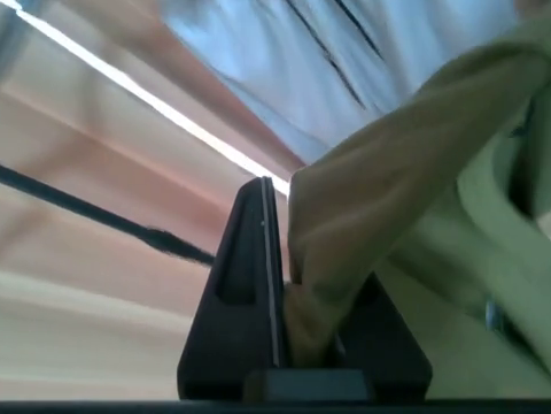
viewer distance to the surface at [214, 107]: 64 centimeters
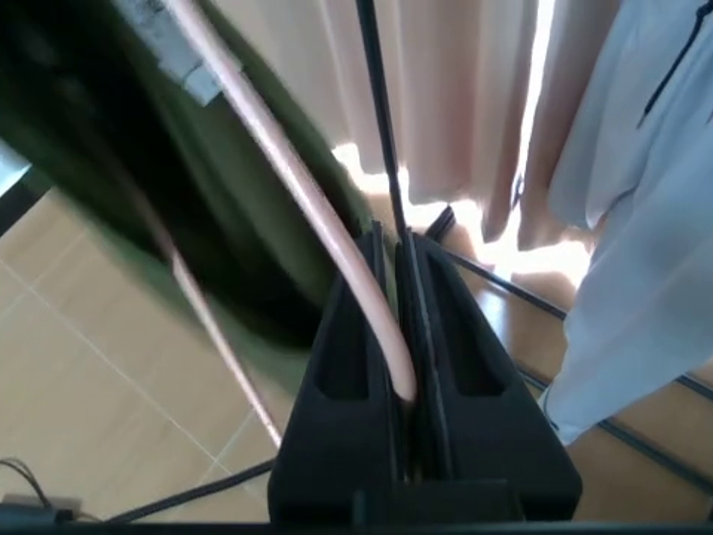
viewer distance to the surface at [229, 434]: 107 centimeters
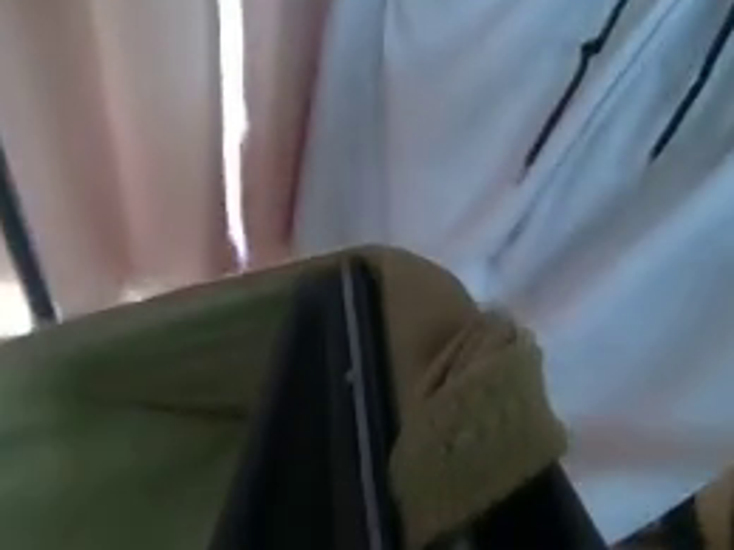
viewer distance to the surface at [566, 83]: 53 centimeters
